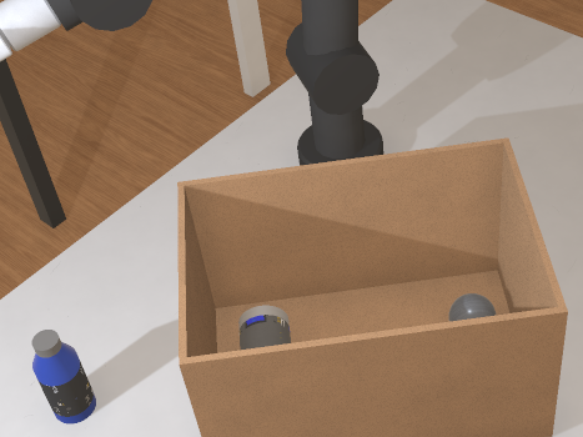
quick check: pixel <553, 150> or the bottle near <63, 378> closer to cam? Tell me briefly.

Going with the bottle near <63, 378>.

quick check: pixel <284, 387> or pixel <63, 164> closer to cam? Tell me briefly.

Going with pixel <284, 387>.

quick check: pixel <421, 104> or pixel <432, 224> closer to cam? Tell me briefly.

Going with pixel <432, 224>.

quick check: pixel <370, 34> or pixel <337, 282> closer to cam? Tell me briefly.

Going with pixel <337, 282>.

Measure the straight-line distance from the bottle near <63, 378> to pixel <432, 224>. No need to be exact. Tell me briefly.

That's roughly 0.5m.

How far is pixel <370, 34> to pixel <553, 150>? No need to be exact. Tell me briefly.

0.4m

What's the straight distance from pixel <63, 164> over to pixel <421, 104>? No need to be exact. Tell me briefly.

1.5m

